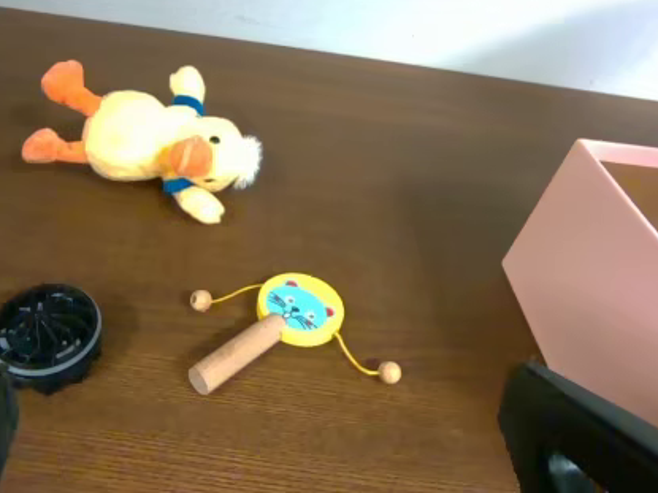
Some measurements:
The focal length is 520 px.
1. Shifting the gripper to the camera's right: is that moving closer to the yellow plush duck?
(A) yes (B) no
(B) no
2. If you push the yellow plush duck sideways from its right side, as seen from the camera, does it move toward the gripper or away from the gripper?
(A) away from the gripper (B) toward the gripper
(A) away from the gripper
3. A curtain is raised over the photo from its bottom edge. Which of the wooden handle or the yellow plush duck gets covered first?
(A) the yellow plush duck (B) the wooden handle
(B) the wooden handle
